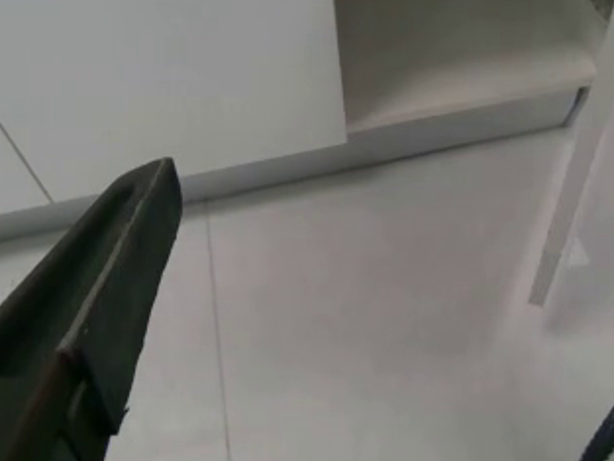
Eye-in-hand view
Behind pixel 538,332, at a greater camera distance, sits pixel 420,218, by 12.2 cm.
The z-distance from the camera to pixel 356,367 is 76.8 cm.
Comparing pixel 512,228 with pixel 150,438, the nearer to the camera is pixel 150,438.
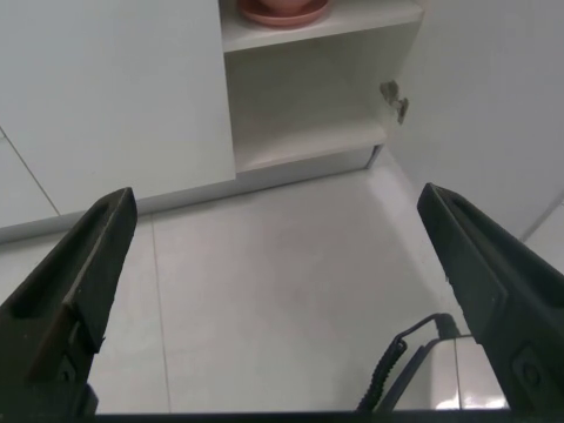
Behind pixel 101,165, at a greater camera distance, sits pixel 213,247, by 15.1 cm.
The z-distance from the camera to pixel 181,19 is 55.6 cm.
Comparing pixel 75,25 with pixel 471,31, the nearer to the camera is pixel 75,25.
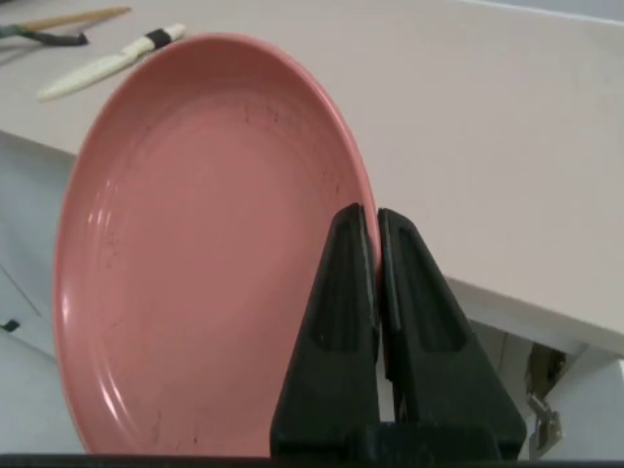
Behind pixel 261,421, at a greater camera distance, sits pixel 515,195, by 16.7 cm.
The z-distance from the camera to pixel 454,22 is 61.8 cm.
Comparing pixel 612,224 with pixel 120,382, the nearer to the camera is pixel 120,382.
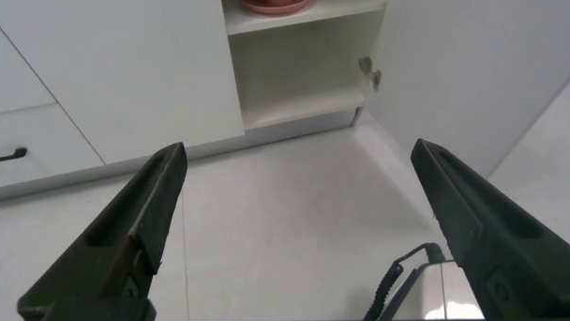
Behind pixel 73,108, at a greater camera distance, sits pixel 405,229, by 12.6 cm.
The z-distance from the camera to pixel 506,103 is 50.3 cm.
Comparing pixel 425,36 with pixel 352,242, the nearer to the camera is pixel 425,36.
